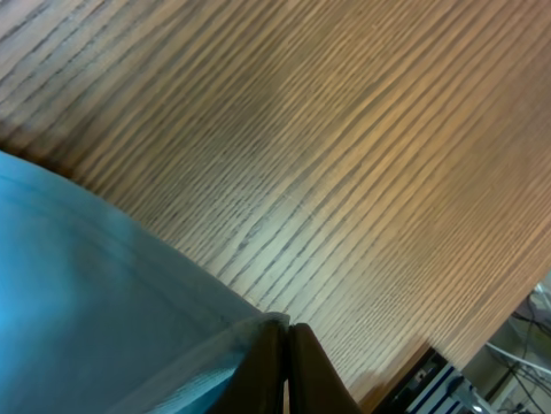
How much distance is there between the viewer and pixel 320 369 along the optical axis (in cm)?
6.7

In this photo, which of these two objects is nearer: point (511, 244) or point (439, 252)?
point (439, 252)

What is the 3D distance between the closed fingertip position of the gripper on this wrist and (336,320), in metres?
0.173

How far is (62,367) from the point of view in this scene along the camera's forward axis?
0.180 metres

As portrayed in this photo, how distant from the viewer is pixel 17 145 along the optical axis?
15.9 centimetres

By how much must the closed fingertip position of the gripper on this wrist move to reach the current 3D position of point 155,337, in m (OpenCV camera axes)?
(-0.059, 0.027, 0.082)

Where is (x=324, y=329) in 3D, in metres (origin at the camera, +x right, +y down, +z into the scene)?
(0.034, 0.084, 0.255)

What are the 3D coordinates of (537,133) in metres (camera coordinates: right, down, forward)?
(0.196, -0.054, 0.270)

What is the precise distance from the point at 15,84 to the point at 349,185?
6.75 inches

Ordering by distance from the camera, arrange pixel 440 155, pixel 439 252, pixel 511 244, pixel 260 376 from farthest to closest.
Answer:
pixel 511 244 → pixel 439 252 → pixel 440 155 → pixel 260 376

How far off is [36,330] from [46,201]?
63 millimetres

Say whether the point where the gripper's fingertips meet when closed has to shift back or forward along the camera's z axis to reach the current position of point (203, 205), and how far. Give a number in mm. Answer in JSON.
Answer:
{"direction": "forward", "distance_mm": 102}

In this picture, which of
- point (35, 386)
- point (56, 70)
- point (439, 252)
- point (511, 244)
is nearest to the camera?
point (56, 70)

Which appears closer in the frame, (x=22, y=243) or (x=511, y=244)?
(x=22, y=243)

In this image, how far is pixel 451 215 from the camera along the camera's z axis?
265mm

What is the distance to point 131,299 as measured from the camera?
17.6 cm

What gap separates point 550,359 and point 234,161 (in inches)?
64.82

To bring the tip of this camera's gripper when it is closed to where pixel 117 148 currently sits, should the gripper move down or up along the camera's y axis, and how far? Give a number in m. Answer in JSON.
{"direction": "up", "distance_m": 0.061}

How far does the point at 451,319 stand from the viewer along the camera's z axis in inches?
11.95

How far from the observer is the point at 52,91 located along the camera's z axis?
15.7 cm

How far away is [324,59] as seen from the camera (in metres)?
0.195

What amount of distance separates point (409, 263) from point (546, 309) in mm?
1279

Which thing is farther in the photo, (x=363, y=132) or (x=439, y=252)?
(x=439, y=252)

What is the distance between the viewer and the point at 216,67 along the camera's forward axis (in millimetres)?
177

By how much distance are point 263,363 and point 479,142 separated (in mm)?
244

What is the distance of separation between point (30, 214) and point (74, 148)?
0.033m

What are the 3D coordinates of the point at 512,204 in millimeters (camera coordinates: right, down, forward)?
(186, -2, 286)
